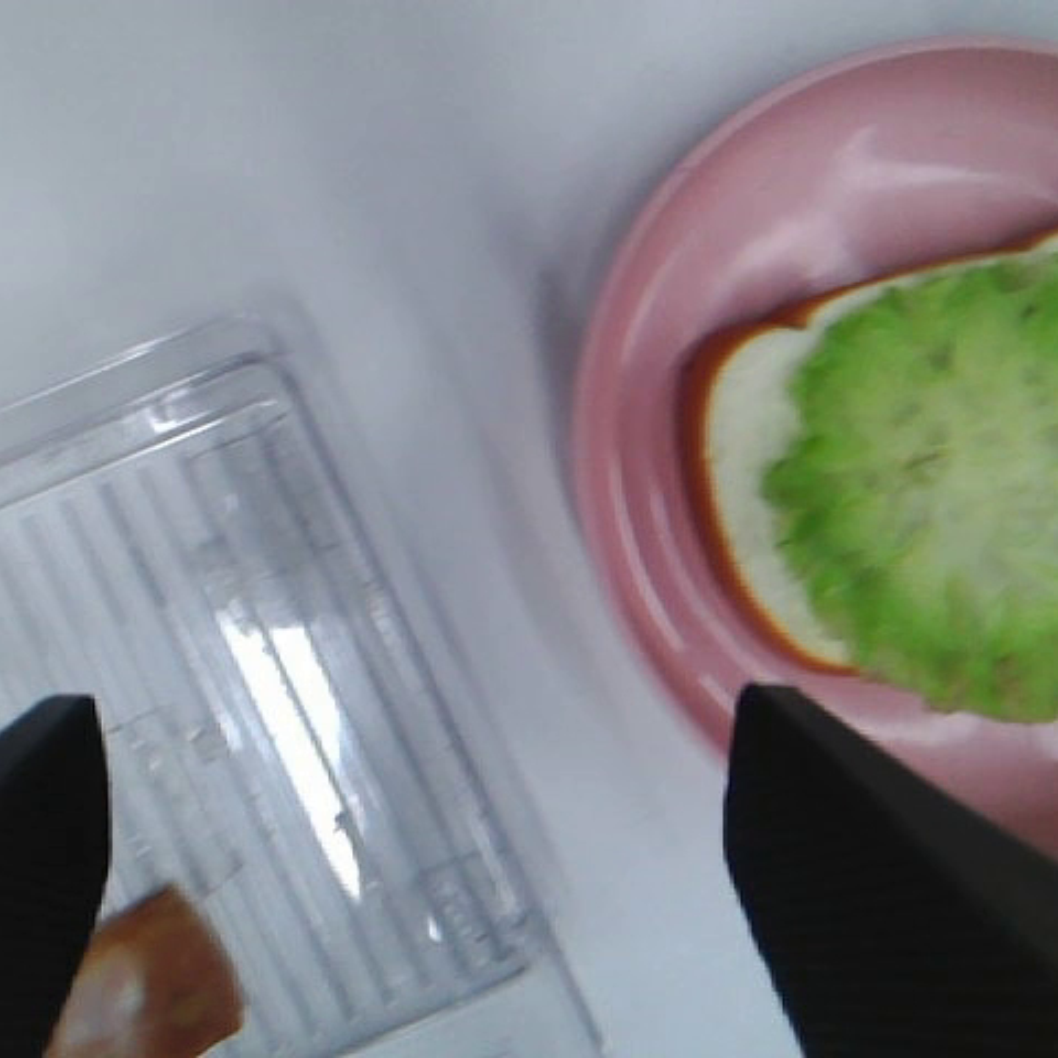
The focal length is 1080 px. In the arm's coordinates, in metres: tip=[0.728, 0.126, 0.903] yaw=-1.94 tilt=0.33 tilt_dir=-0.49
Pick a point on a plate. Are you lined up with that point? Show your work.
Plate: pixel (900, 155)
Spot straight below the gripper: (374, 572)
Error right in the picture ~ 0.138 m
Error up in the picture ~ 0.115 m
Picture right, in the arm's axes = (cos(yaw), sin(yaw)) = (cos(-1.94), sin(-1.94)) = (-0.361, -0.933)
Picture up, in the arm's axes = (-sin(yaw), cos(yaw)) = (0.933, -0.361)
Move = error right * picture right + error up * picture up = 0.138 * (-0.361, -0.933) + 0.115 * (0.933, -0.361) = (0.057, -0.170) m
Goal = tip + move = (0.728, 0.126) + (0.057, -0.170) = (0.785, -0.044) m
Distance to move = sqrt(0.057**2 + (-0.170)**2) = 0.179 m
Lined up (within 0.02 m)? 0.179 >= 0.02, so no
